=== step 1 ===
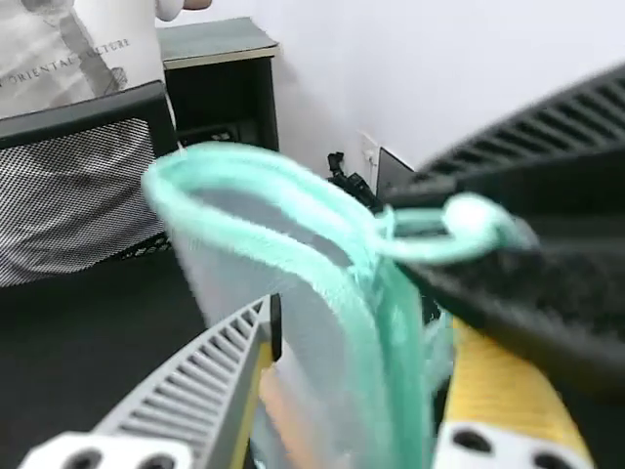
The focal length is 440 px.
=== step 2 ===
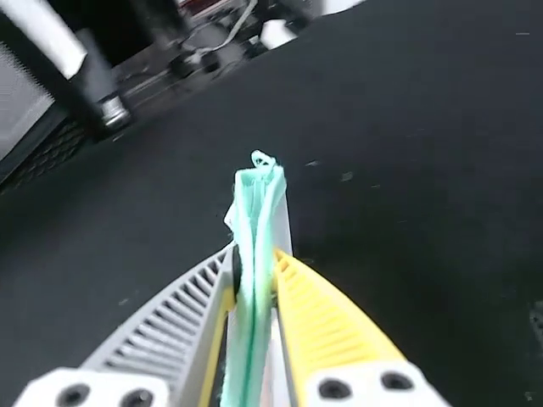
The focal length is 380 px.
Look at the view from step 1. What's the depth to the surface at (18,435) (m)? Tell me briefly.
About 0.34 m.
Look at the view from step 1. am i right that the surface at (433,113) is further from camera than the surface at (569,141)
Yes
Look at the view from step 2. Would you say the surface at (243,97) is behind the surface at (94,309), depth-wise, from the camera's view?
Yes
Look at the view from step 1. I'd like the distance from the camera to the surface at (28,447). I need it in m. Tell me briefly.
The surface at (28,447) sits about 0.33 m away.
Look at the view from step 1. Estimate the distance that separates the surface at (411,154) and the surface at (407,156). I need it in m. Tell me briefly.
They're about 0.03 m apart.
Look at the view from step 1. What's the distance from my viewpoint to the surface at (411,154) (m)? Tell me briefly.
About 1.50 m.
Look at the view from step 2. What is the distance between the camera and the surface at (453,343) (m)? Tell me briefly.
0.26 m from the camera.
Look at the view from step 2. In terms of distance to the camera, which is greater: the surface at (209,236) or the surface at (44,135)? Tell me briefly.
the surface at (44,135)
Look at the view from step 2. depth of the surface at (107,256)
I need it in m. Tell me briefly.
Maybe 0.31 m.
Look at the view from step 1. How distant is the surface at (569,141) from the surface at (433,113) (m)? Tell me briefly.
Approximately 1.33 m.
